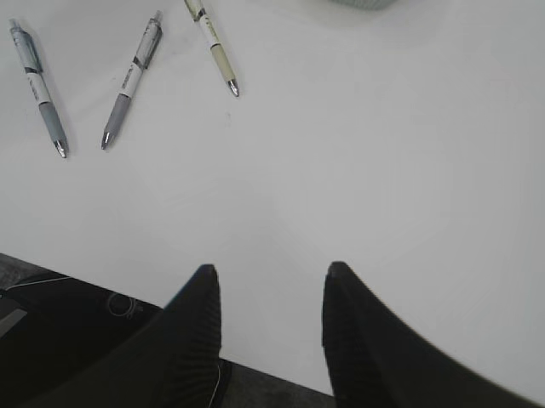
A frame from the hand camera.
**Question:** Sideways adjustment for the pen at pixel (23, 42)? In millimeters, please.
**Answer:** 229 to the left

**Question:** What distance is the pen at pixel (23, 42) from the camera at? In millimeters, please.
**Answer:** 402

